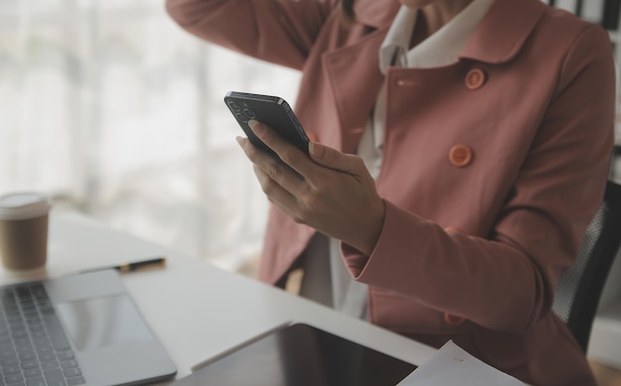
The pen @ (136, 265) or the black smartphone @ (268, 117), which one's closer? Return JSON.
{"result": "black smartphone"}

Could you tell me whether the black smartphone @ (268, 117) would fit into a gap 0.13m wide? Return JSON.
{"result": true}

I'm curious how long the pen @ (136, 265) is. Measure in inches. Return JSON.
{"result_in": 4.9}

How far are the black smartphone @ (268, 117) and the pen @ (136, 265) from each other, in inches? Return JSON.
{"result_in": 18.1}

